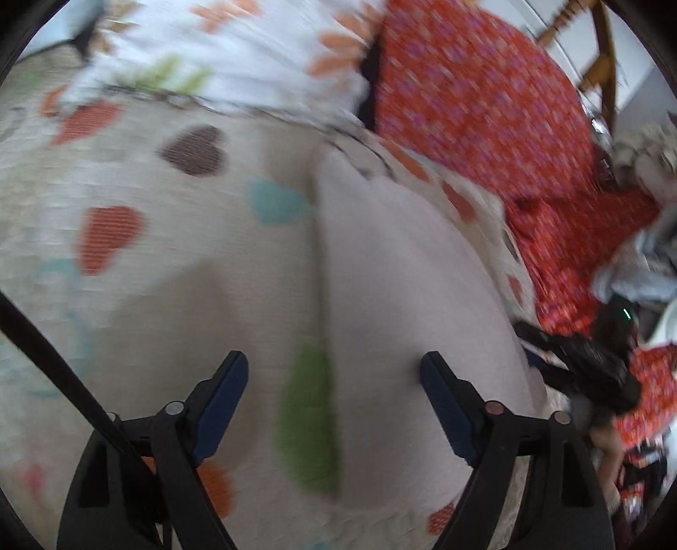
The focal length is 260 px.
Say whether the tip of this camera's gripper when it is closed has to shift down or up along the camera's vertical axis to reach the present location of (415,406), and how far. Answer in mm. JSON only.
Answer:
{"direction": "down", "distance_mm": 29}

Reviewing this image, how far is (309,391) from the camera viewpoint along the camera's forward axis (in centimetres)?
15.3

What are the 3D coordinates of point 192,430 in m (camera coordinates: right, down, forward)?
(-0.044, 0.045, 0.063)

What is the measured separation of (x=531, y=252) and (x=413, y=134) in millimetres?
374

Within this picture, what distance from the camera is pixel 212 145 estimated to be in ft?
0.72

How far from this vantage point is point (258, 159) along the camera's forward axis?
0.778 ft

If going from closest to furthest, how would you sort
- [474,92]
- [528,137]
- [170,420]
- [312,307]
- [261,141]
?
[170,420], [312,307], [261,141], [474,92], [528,137]

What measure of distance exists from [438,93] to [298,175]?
33.7cm

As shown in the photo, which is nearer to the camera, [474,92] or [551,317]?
[474,92]

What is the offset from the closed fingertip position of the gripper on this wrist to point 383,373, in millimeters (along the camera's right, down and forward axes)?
(26, 13, 2)

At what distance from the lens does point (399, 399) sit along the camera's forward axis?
12.3 cm

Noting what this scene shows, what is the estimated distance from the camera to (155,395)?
0.12 m

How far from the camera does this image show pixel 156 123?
0.20 metres

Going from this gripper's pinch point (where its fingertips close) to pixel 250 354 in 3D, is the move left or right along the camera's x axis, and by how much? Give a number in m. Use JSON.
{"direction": "left", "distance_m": 0.053}

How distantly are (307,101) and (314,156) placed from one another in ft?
0.30

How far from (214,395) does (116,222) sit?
16.9 cm

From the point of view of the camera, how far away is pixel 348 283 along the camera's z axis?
6.36 inches

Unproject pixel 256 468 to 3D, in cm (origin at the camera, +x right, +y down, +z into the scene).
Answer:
(-4.6, 10.7, 11.8)

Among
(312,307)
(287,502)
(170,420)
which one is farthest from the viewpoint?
(312,307)

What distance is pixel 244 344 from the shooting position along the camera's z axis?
155mm

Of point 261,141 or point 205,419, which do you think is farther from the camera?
point 261,141

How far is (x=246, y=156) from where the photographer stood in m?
0.23

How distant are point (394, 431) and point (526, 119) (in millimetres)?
612

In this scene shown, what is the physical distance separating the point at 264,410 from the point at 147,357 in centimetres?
7.9

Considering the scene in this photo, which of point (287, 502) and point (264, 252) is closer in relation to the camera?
point (287, 502)

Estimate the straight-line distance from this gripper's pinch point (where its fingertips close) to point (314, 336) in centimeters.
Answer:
4.5

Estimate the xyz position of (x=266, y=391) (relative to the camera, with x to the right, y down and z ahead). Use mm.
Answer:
(-41, 65, 143)
